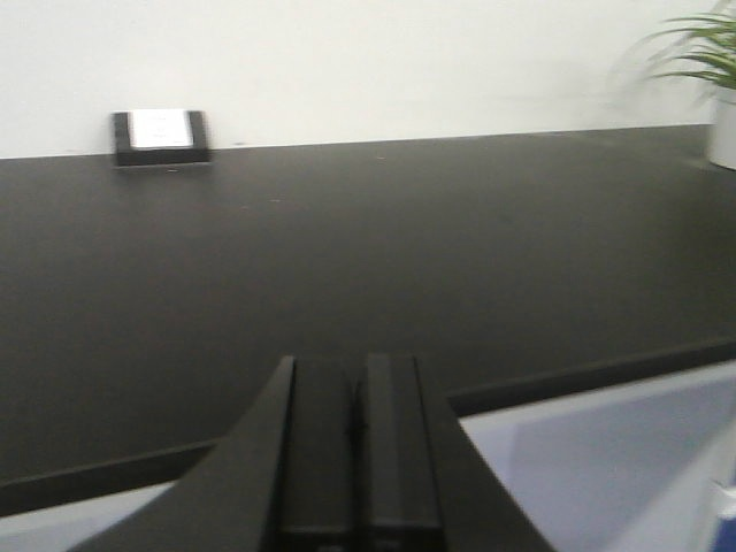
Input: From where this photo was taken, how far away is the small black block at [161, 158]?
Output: 90cm
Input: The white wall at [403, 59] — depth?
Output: 106cm
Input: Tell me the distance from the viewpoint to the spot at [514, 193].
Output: 84cm
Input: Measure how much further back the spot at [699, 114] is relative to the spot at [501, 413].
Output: 94cm
